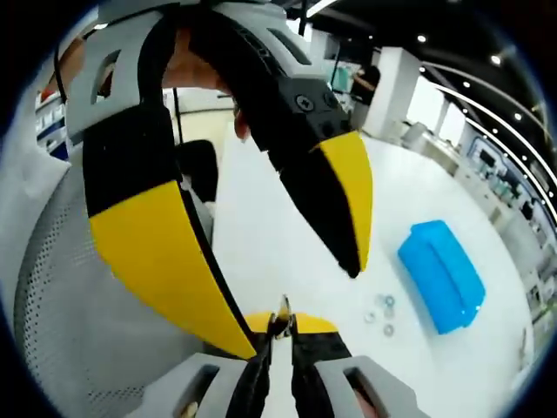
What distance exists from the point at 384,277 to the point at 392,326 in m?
0.07

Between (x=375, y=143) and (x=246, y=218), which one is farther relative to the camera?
(x=375, y=143)

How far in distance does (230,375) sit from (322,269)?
0.18 metres

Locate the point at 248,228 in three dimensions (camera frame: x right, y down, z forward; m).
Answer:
(-0.043, 0.008, 0.241)

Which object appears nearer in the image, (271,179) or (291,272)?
(291,272)

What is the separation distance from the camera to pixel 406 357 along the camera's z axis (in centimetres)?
13.3

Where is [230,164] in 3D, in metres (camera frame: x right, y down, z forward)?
(-0.104, -0.119, 0.354)

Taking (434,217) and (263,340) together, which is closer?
(263,340)

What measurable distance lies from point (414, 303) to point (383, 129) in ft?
12.06

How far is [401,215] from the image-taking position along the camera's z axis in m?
0.32

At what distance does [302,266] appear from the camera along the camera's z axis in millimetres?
212

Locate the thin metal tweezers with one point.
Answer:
[284, 308]

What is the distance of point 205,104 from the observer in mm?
2697

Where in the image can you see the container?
(441, 275)

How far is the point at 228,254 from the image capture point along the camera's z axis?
209 mm

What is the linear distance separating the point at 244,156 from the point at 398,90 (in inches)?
144.52

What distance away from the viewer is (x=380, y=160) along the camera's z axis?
0.51 meters

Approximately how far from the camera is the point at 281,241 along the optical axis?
0.769 feet

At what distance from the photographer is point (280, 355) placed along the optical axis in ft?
0.45
